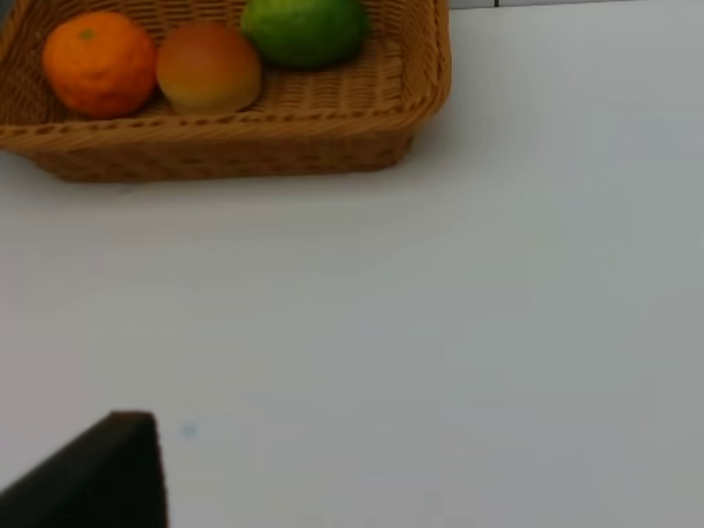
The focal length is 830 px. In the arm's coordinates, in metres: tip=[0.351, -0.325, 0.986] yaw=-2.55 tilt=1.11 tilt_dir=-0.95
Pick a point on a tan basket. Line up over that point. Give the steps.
Tan basket: pixel (223, 132)
Spot straight below the gripper: below the image
Gap right in the image ≈ -0.139 m
Gap up in the image ≈ 0.302 m
Image right, in the arm's axes = (cos(yaw), sin(yaw)) = (cos(-2.55), sin(-2.55)) = (-0.830, -0.558)
Image up, in the arm's axes = (-sin(yaw), cos(yaw)) = (0.558, -0.830)
Move = gap right × image right + gap up × image up = -0.139 × (-0.830, -0.558) + 0.302 × (0.558, -0.830) = (0.284, -0.173) m
New position = tip + move = (0.351, -0.325) + (0.284, -0.173) = (0.635, -0.498) m
Length of the move = √(0.284² + (-0.173)²) = 0.333 m
Lined up before moving (within 0.02 m)? 0.333 ≥ 0.02, so no
